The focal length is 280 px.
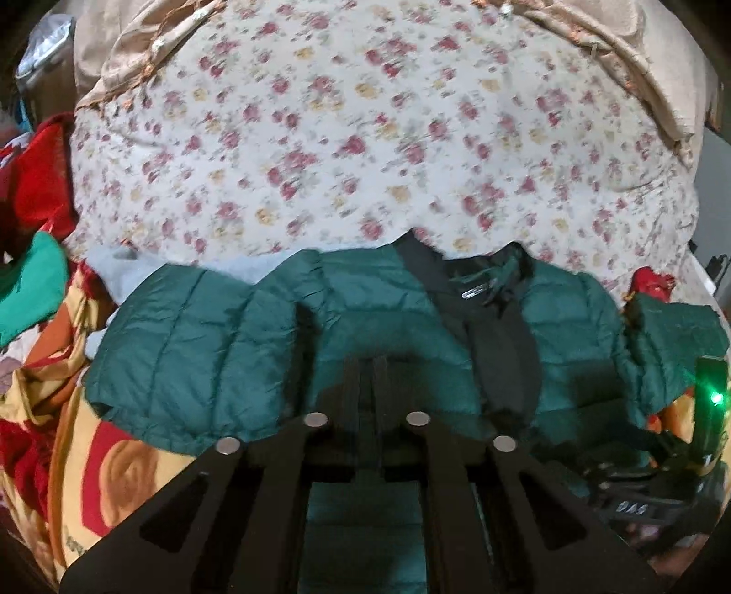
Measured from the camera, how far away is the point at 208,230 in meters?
0.342

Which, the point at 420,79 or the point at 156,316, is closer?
the point at 156,316

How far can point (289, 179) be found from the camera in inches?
13.00

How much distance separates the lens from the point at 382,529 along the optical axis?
14.8 cm

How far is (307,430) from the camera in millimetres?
71

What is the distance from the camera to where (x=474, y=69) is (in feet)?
0.881

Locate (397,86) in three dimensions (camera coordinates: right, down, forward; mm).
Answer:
(47, -277, 288)

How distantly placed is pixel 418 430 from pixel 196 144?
0.464 m

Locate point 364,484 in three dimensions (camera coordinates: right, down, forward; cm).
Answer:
(0.2, 13.5, 17.3)

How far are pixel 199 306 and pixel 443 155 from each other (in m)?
0.330

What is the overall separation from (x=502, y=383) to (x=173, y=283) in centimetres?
34.0

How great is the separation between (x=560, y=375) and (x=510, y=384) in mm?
80

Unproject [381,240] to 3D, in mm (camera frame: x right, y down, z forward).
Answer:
(25, -74, 344)

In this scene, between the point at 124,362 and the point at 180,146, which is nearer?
the point at 124,362

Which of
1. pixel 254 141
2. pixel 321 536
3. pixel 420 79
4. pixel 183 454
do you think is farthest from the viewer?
pixel 254 141

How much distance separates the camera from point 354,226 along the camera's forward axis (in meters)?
0.342

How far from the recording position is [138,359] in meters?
0.193

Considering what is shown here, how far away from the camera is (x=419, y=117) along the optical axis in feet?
1.000

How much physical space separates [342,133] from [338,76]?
8.5 cm

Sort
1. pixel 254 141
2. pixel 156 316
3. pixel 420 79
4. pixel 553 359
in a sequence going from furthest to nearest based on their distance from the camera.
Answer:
pixel 254 141 > pixel 420 79 > pixel 553 359 > pixel 156 316

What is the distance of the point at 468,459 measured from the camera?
2.53 inches

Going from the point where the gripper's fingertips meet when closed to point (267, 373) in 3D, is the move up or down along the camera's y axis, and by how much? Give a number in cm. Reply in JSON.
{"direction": "down", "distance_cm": 2.6}

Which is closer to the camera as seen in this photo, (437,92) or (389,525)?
(389,525)

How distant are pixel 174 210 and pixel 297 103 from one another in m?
0.236

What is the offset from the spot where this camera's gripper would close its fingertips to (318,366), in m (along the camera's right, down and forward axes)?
(-0.039, 0.025, 0.116)

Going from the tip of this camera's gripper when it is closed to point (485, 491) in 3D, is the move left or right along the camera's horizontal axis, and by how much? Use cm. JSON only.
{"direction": "right", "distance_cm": 3.4}

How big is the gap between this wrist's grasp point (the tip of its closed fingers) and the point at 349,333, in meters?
0.137
